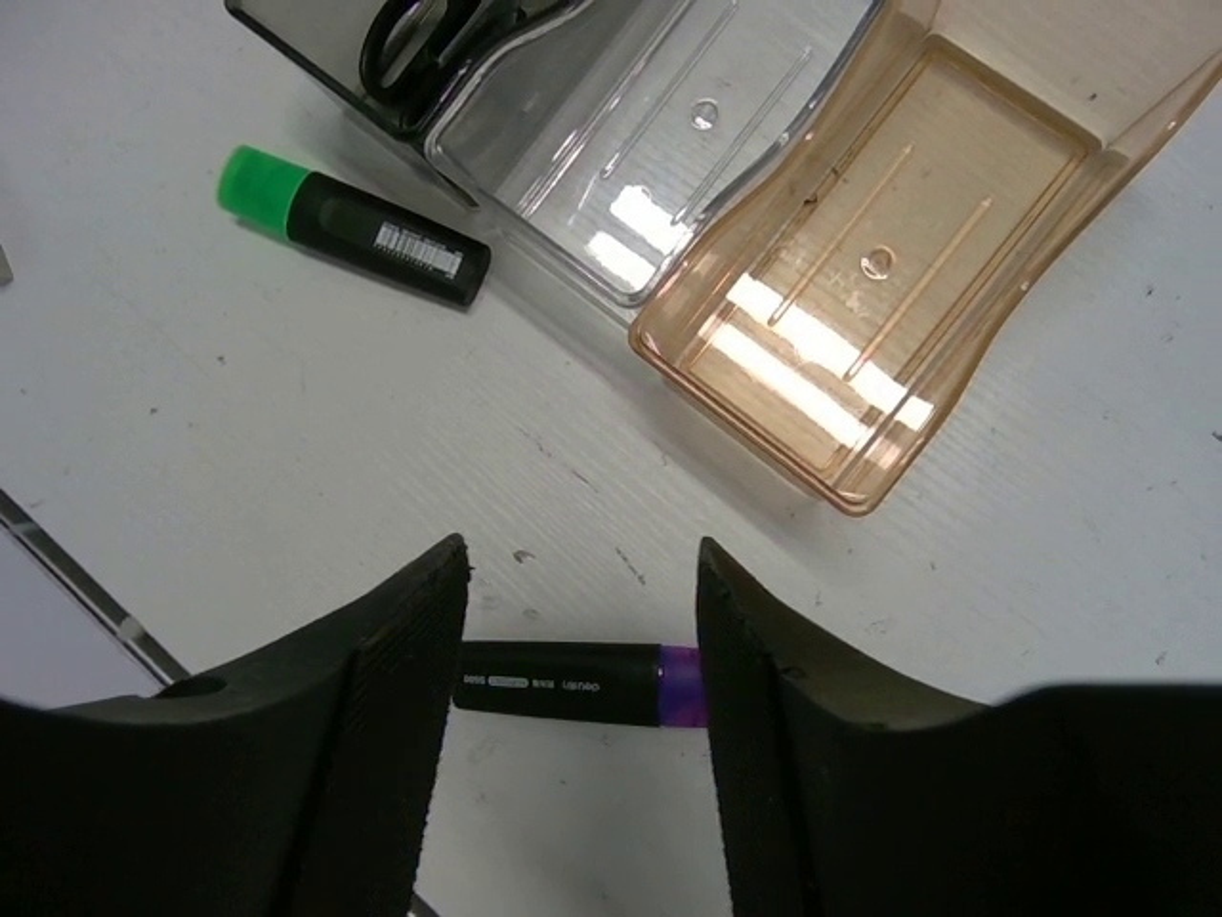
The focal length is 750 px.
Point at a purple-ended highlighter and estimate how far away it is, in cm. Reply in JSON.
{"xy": [592, 682], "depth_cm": 25.0}
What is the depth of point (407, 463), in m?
0.277
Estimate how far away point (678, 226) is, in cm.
26.6
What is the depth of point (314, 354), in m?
0.284
